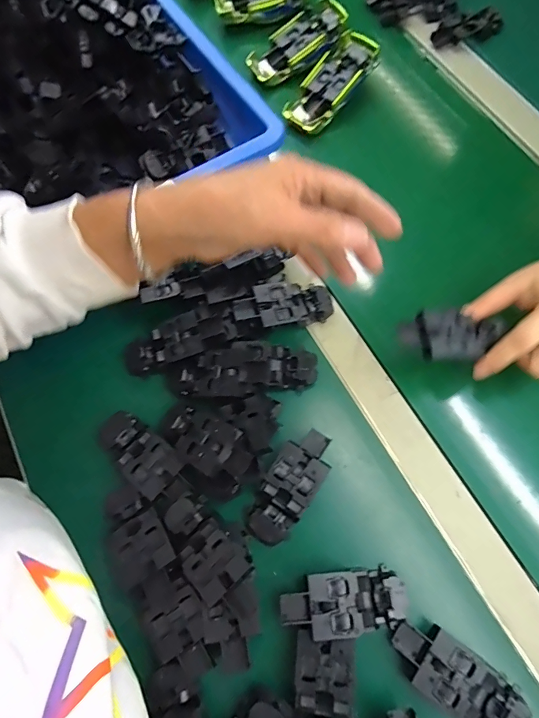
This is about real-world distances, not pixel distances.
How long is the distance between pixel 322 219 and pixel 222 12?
1.650ft

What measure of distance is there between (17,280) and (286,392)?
23.2 cm

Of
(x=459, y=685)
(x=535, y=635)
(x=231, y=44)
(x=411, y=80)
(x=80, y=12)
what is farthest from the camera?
(x=411, y=80)

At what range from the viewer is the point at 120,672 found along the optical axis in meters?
0.257

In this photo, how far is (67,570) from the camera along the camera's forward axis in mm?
257

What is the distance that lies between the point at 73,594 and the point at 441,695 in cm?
26.3

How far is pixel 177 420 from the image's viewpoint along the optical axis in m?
0.368

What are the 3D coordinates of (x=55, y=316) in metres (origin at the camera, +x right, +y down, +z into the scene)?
(-0.159, -0.032, 0.301)

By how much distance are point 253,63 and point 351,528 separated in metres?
0.571

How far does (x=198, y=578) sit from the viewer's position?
1.023 ft

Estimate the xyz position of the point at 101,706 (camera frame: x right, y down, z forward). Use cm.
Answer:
(-8.7, 17.9, 20.9)

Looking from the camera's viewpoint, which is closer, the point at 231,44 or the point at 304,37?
the point at 304,37

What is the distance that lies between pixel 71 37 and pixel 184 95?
11.8 centimetres

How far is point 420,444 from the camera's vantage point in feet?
1.213

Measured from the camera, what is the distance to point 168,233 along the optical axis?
0.248 metres

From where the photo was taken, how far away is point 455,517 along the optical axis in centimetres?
35.0

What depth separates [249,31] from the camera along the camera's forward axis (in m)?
0.577

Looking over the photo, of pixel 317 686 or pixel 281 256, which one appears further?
pixel 281 256

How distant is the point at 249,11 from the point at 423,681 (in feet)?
2.511

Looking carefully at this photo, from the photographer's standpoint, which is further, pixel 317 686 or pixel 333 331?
pixel 333 331

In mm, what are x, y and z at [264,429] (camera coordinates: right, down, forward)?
(-4, 59, 337)

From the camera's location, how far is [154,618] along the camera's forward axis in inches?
12.29

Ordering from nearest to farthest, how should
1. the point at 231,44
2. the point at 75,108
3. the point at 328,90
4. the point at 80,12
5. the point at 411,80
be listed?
the point at 80,12 → the point at 75,108 → the point at 328,90 → the point at 231,44 → the point at 411,80
